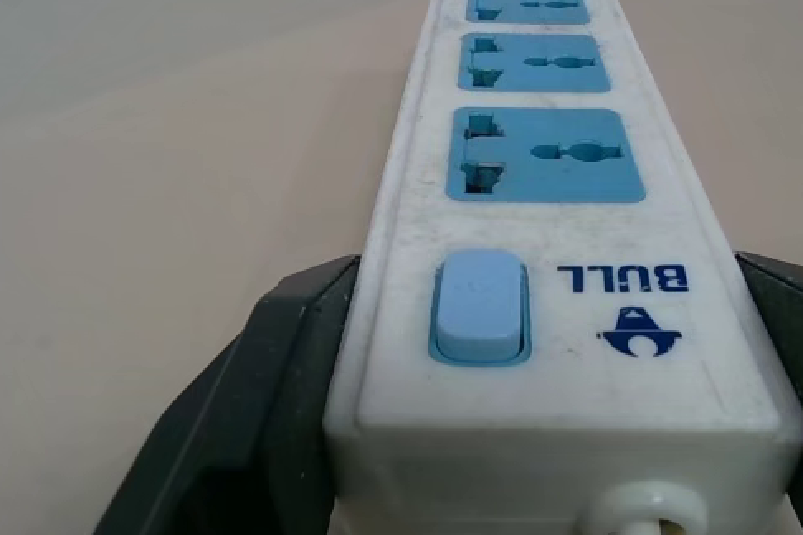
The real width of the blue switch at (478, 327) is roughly 0.012 m.
